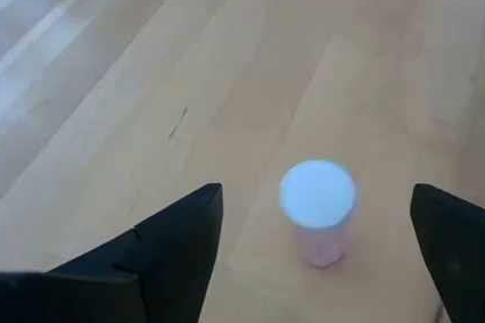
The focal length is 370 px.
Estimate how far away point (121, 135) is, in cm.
22.8
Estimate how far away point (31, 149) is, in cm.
22.9
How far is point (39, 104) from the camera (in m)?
0.250
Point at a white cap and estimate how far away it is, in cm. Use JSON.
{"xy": [318, 195], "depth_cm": 13.0}
